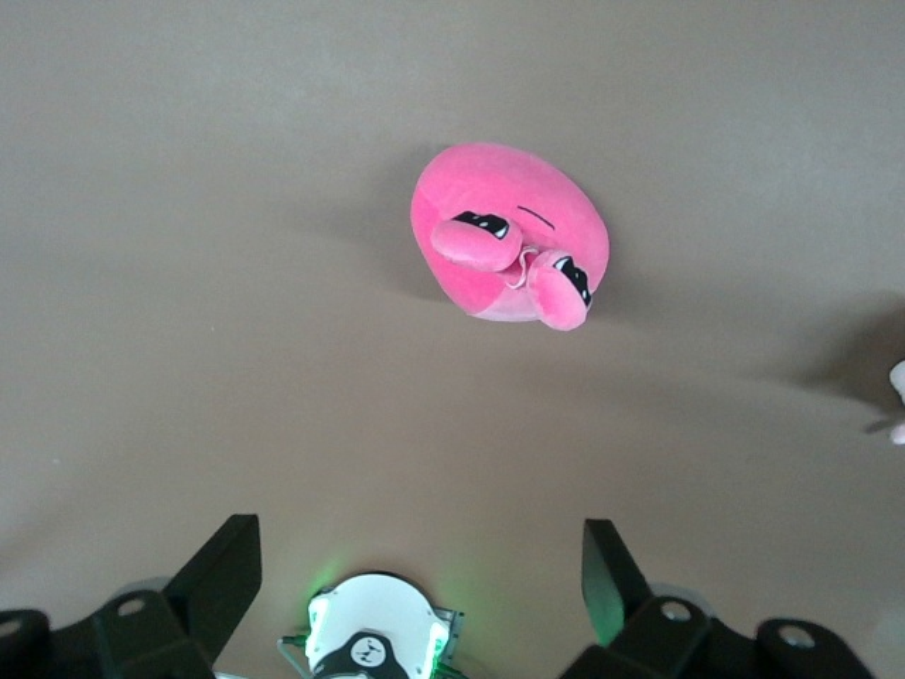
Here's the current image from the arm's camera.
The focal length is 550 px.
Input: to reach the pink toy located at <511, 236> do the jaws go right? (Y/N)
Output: Y
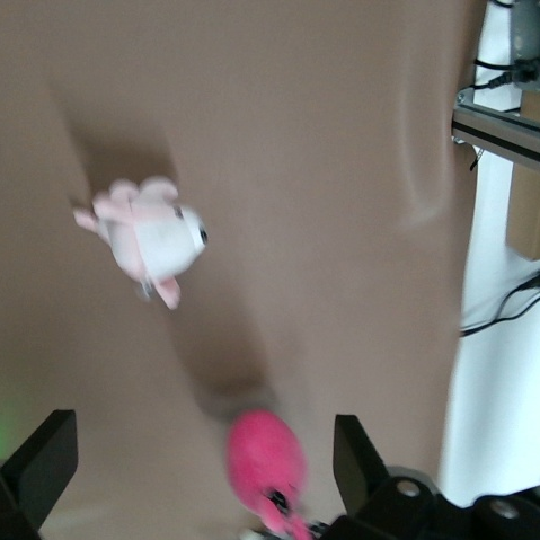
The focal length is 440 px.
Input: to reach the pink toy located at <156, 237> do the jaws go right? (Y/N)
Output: N
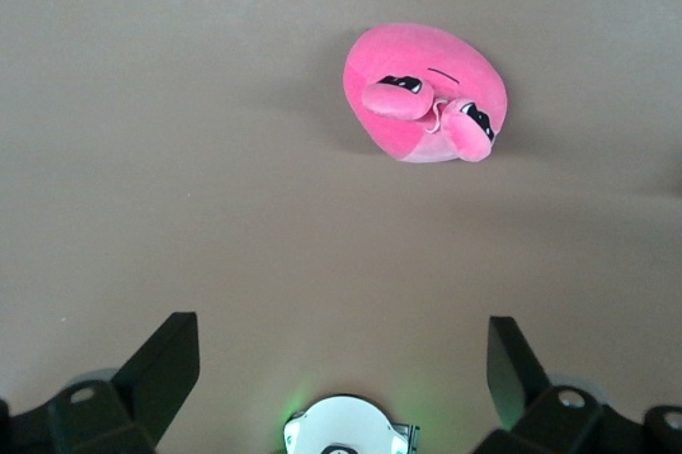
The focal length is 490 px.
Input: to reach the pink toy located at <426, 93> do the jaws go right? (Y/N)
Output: Y
